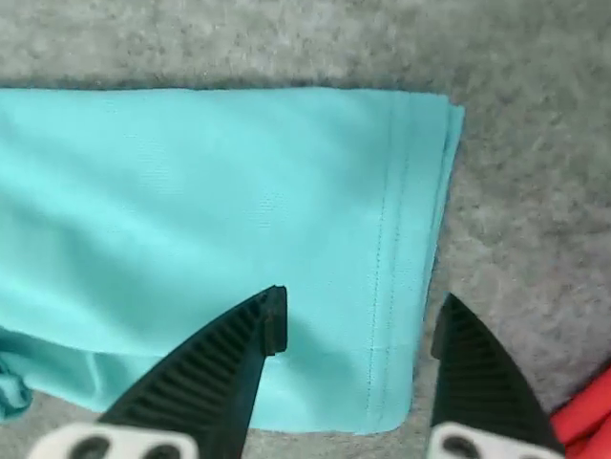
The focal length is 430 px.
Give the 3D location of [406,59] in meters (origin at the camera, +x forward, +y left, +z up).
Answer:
(0.145, -0.031, 0.057)

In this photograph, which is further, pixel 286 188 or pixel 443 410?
pixel 286 188

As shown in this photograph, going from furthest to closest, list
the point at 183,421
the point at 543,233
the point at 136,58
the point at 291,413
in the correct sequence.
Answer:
the point at 291,413, the point at 543,233, the point at 136,58, the point at 183,421

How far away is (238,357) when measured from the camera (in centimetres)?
10.0

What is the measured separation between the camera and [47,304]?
0.18 m

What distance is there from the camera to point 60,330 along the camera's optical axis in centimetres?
18.6

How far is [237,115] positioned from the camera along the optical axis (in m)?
0.15

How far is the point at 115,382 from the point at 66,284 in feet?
0.18

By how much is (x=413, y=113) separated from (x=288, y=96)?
0.04 m

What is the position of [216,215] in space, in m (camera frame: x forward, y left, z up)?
(0.166, 0.038, 0.006)

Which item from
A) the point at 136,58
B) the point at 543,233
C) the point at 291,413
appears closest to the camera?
the point at 136,58

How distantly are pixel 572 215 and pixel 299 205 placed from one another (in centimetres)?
10.5

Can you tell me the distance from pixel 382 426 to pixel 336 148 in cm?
14.1

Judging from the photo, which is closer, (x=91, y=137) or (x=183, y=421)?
(x=183, y=421)

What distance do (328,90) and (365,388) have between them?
0.14 meters

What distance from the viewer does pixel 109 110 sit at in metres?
0.15

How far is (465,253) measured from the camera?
0.572 feet

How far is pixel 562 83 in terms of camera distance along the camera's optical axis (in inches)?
5.78

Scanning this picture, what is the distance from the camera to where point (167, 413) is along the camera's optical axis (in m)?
0.08

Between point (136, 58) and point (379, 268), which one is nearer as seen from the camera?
point (136, 58)

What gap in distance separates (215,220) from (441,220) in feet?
0.29

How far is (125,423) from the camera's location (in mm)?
80

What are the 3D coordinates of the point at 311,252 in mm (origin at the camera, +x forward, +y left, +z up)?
(173, 1, -9)
